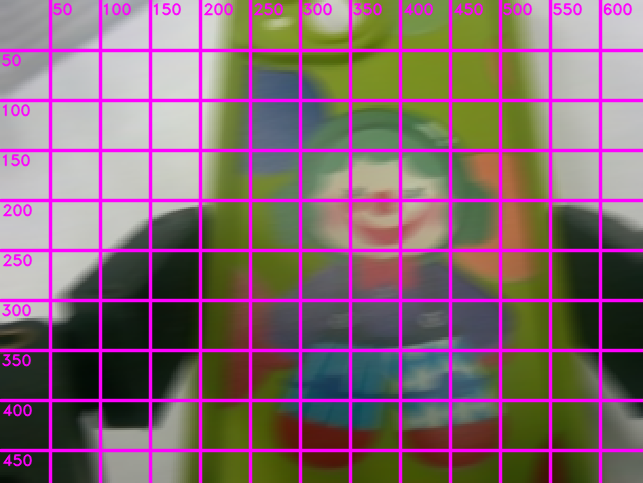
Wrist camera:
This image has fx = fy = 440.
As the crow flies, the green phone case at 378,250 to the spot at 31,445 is 58 mm.
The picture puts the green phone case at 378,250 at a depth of 83 mm.
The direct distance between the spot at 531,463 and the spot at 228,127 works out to 84 mm.
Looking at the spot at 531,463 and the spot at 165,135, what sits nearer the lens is the spot at 531,463.
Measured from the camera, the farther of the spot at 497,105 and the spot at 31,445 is the spot at 497,105.
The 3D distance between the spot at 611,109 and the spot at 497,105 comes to 55 mm.
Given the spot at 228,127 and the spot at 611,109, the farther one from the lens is the spot at 611,109.
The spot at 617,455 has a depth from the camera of 92 mm.
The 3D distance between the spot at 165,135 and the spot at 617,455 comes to 158 mm.
